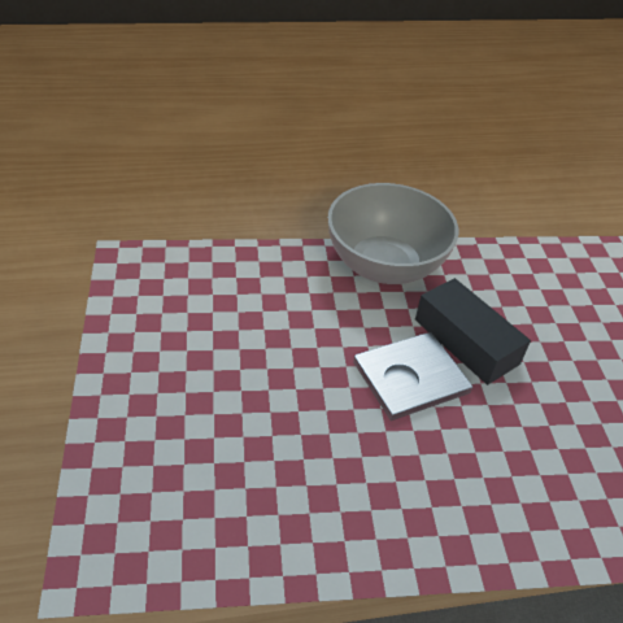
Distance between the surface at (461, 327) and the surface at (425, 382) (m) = 0.053
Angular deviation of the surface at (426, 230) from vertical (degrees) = 34
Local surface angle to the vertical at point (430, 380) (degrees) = 90
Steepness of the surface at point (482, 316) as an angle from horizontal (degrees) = 0
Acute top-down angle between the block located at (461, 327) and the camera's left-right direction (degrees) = 53
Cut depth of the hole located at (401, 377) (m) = 0.005
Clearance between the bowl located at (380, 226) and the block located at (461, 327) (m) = 0.015
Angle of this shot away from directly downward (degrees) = 44
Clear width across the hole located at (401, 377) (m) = 0.027
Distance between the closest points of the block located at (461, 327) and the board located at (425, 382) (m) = 0.004
